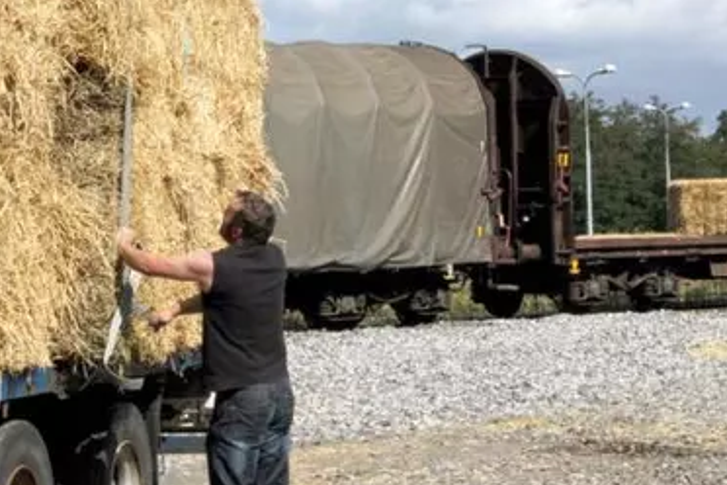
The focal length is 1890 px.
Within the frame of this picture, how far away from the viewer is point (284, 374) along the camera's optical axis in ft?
29.1

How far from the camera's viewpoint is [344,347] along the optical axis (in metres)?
23.3

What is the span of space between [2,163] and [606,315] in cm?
2075

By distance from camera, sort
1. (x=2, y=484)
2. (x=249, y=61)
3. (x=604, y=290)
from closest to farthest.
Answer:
(x=2, y=484) < (x=249, y=61) < (x=604, y=290)

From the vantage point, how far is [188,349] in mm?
10321

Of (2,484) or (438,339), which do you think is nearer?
(2,484)

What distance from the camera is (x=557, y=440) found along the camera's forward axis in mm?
15200

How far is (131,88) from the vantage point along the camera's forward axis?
349 inches

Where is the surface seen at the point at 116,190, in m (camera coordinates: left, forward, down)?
(1.13, 8.67, -0.24)

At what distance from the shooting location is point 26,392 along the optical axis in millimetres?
8147

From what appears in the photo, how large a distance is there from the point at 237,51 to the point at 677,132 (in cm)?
6836

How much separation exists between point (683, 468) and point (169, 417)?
398 cm

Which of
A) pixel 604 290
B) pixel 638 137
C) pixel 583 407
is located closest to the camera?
pixel 583 407

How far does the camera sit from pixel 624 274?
30.4 m

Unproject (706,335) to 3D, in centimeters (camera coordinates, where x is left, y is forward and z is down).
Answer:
(-441, 2423, 120)

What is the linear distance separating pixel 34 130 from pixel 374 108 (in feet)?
59.8

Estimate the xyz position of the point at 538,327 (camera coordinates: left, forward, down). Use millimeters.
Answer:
(-2362, 25493, 1148)

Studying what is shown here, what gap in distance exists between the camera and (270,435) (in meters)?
8.85

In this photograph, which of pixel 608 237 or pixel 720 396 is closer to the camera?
pixel 720 396

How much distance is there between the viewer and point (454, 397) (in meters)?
18.2

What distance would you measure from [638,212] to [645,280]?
3745cm

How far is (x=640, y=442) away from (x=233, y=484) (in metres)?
6.86

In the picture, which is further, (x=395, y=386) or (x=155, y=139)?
(x=395, y=386)
